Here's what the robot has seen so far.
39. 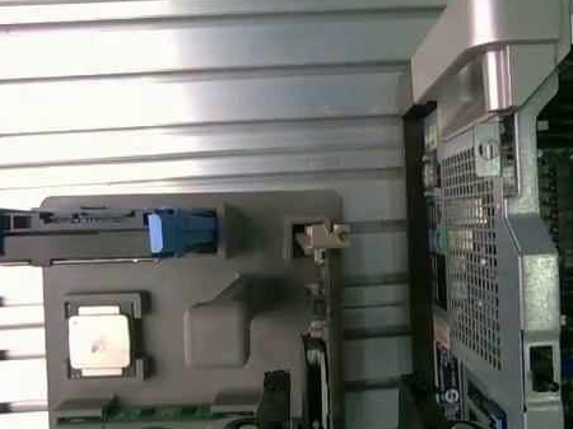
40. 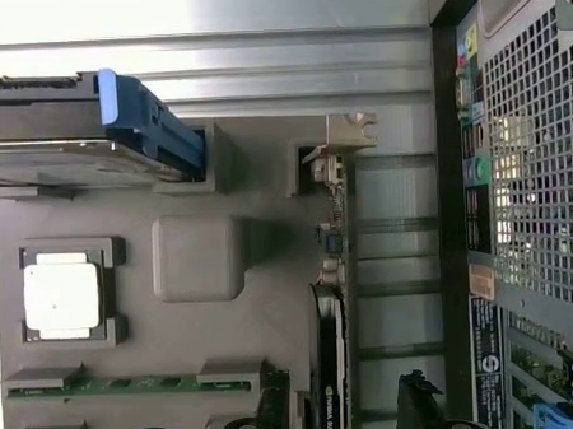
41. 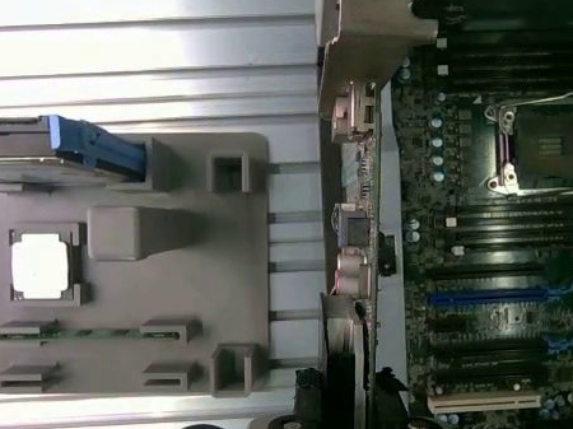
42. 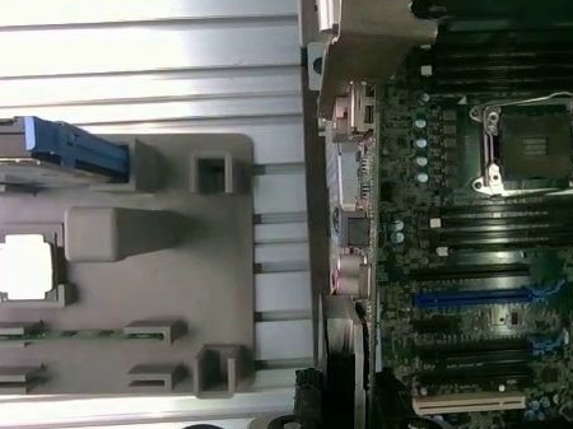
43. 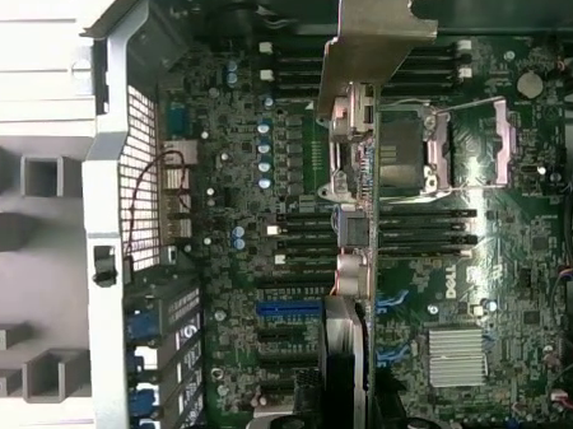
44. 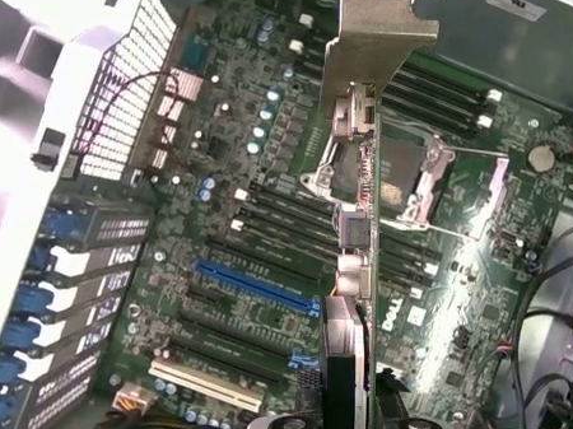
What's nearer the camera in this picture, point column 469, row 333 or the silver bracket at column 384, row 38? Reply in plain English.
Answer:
In the depth comparison of point column 469, row 333 and the silver bracket at column 384, row 38, the closer one is the silver bracket at column 384, row 38.
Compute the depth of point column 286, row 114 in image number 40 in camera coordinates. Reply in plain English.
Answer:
Measured from the camera, point column 286, row 114 in image number 40 is 314 millimetres away.
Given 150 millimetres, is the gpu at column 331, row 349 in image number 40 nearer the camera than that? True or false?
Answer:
false
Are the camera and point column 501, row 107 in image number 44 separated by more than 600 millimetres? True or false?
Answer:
false
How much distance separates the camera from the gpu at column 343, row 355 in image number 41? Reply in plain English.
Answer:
The image puts the gpu at column 343, row 355 in image number 41 at a depth of 140 millimetres.
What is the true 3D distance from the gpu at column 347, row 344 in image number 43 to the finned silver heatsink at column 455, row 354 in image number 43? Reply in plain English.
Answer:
Straight-line distance, the gpu at column 347, row 344 in image number 43 to the finned silver heatsink at column 455, row 354 in image number 43: 277 millimetres.
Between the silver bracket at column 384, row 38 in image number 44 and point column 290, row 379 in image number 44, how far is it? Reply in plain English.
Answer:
The direct distance between point column 290, row 379 in image number 44 and the silver bracket at column 384, row 38 in image number 44 works out to 308 millimetres.
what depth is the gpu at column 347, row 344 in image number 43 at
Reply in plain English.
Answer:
Seen from the camera, the gpu at column 347, row 344 in image number 43 lies at a depth of 135 millimetres.
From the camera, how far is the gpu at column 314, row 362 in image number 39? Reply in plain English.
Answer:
The camera is separated from the gpu at column 314, row 362 in image number 39 by 293 millimetres.
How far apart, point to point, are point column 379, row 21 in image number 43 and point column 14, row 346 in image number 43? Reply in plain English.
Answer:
The distance separating point column 379, row 21 in image number 43 and point column 14, row 346 in image number 43 is roughly 408 millimetres.
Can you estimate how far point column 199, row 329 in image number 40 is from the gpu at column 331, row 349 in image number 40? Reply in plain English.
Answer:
distance from the gpu at column 331, row 349 in image number 40 to point column 199, row 329 in image number 40 is roughly 110 millimetres
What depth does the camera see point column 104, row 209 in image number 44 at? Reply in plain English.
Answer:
Point column 104, row 209 in image number 44 has a depth from the camera of 295 millimetres.
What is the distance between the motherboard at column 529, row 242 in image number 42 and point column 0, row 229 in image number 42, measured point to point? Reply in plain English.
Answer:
As the crow flies, the motherboard at column 529, row 242 in image number 42 to point column 0, row 229 in image number 42 is 415 millimetres.
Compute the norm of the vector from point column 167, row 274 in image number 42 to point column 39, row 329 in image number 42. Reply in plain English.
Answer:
A string stretched from point column 167, row 274 in image number 42 to point column 39, row 329 in image number 42 would measure 108 millimetres.
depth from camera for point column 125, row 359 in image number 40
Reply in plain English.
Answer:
The distance between the lens and point column 125, row 359 in image number 40 is 309 millimetres.
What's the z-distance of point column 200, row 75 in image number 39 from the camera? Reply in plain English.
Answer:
The distance between the camera and point column 200, row 75 in image number 39 comes out to 379 millimetres.
